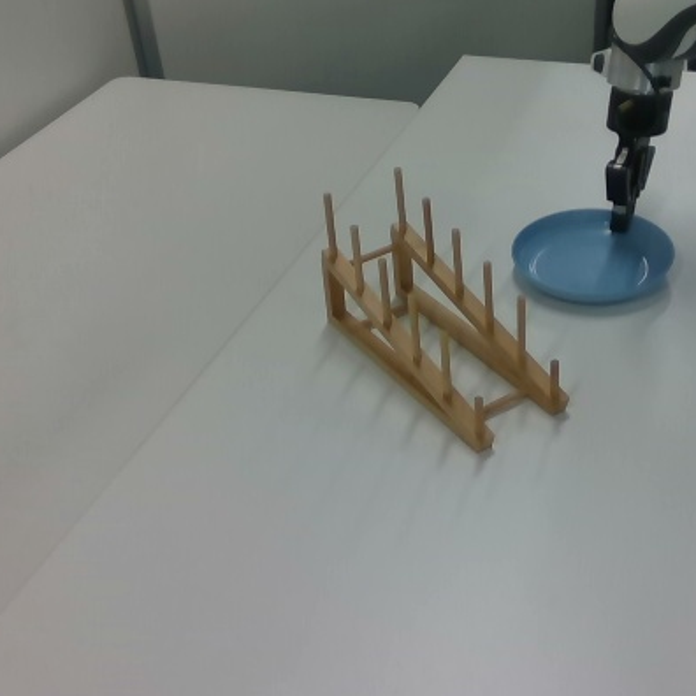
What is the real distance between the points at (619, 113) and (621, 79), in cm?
4.2
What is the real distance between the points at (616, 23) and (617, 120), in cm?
17.0
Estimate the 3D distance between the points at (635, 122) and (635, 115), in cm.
0.8
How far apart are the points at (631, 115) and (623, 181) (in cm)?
8.0
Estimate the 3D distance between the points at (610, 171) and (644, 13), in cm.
22.8
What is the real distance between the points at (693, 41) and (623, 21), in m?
0.078
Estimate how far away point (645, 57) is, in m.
1.160
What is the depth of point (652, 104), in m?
1.289
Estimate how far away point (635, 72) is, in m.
1.271
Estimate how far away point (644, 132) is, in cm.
130.4
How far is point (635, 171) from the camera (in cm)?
134.2
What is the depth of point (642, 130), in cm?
130.3
